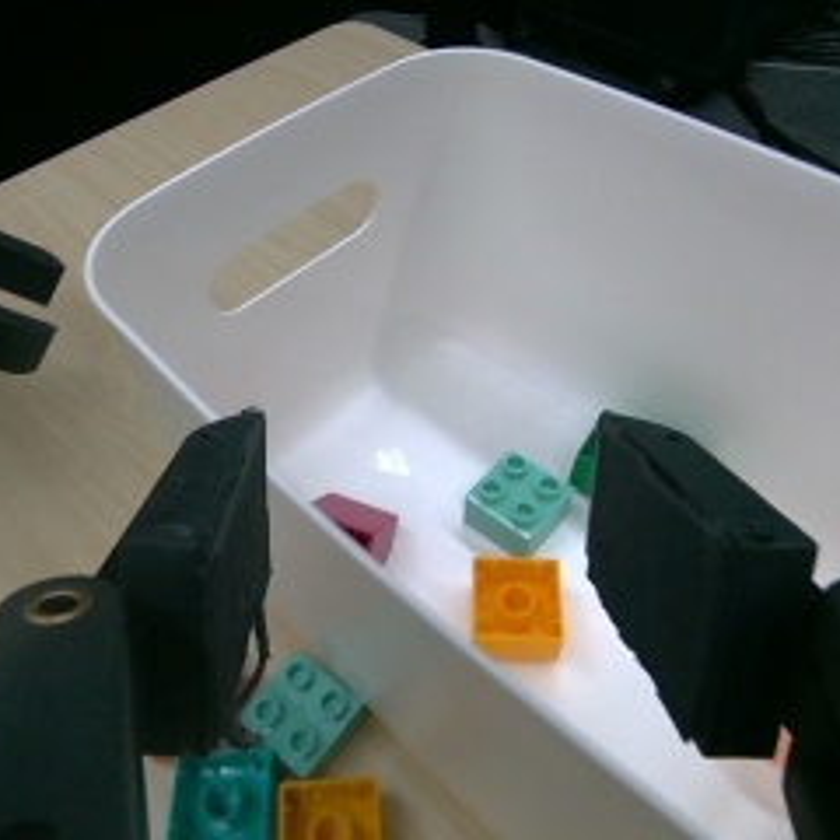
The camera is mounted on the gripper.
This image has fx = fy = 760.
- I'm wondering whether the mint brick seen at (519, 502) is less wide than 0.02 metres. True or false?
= False.
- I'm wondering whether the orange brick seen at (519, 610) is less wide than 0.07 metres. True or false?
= True.
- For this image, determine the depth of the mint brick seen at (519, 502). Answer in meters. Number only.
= 0.300
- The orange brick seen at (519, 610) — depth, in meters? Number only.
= 0.279
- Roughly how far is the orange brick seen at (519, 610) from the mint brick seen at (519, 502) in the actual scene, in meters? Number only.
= 0.043
